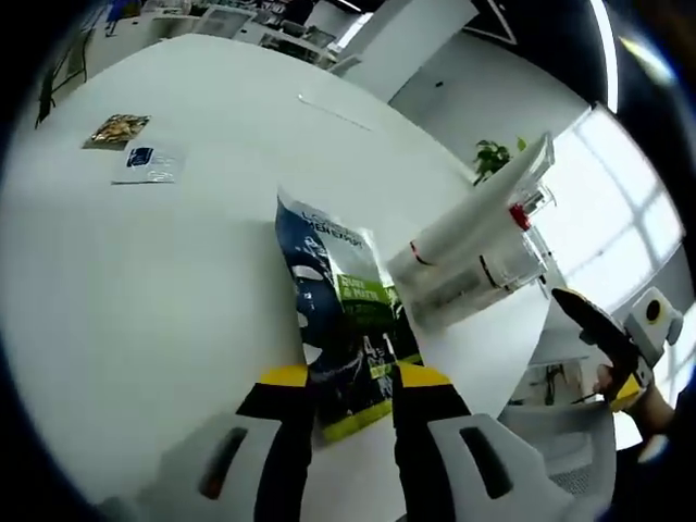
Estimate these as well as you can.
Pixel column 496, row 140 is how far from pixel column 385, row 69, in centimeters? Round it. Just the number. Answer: 161
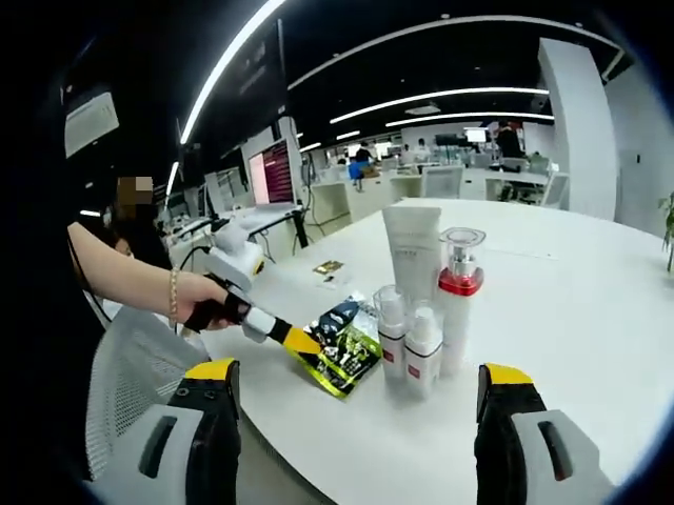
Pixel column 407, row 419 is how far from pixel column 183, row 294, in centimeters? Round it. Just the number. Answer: 29
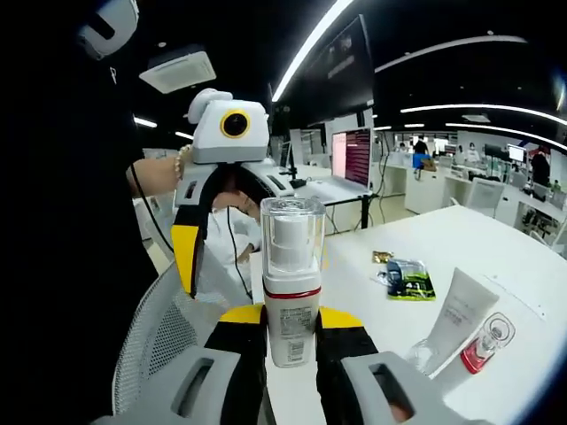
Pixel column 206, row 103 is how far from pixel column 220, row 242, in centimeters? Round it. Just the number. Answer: 70
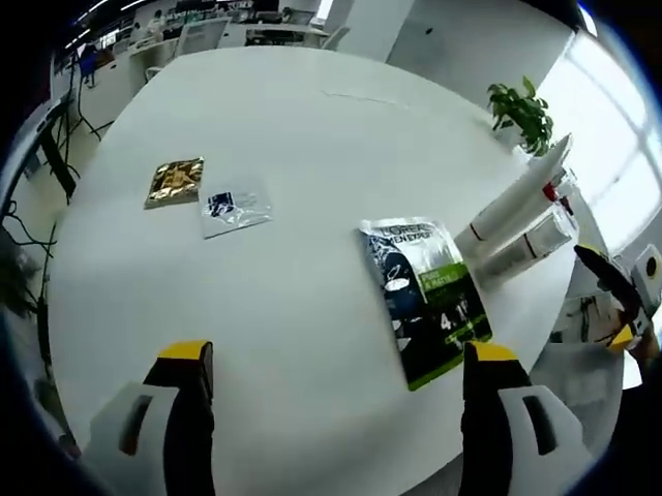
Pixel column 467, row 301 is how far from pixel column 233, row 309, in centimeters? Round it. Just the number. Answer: 22
